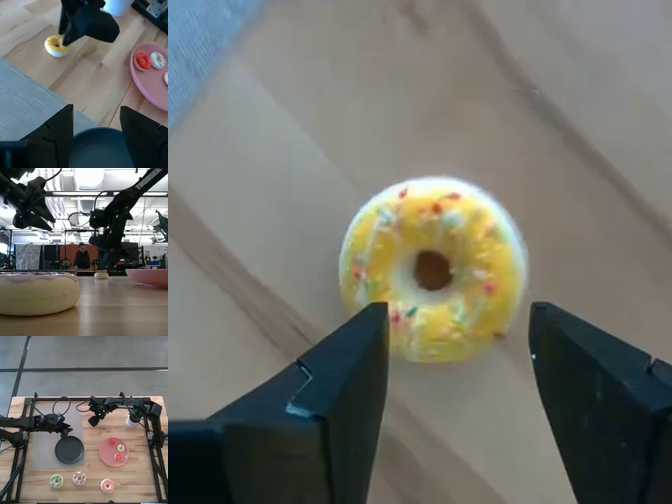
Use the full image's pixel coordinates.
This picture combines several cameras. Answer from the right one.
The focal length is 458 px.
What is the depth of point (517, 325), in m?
0.14
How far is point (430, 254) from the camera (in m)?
0.12
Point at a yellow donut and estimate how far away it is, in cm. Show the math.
Location: (433, 269)
Opposite edges: (366, 203), (503, 331)
Size in pixels = sqrt((503 - 366)^2 + (331 - 203)^2) = 187 px
Actual size ≈ 5.0 cm
Distance = focal length * actual size / size in pixels = 458 * 5.0 / 187 = 12.2 cm
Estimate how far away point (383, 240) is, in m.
0.12
